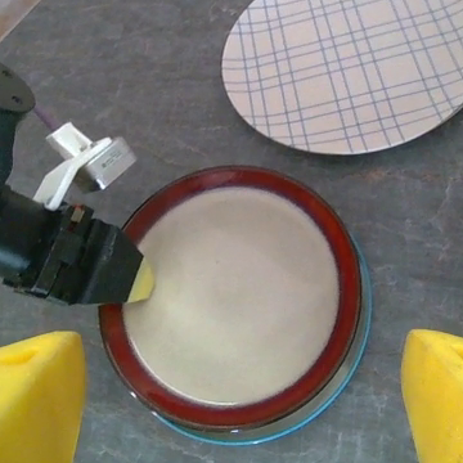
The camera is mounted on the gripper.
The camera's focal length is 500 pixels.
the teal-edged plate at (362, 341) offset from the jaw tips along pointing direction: 7.7 inches
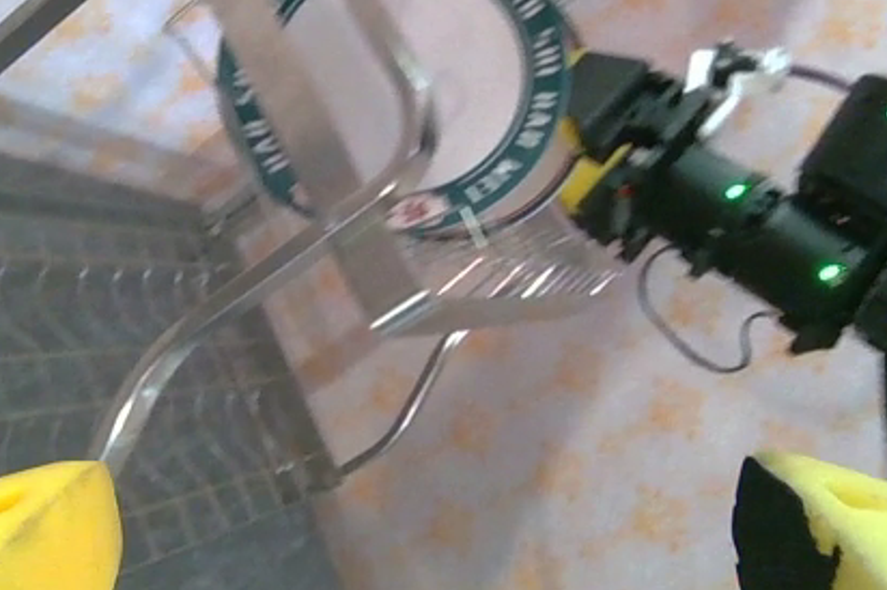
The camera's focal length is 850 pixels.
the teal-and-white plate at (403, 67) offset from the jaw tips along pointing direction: 10.5 inches
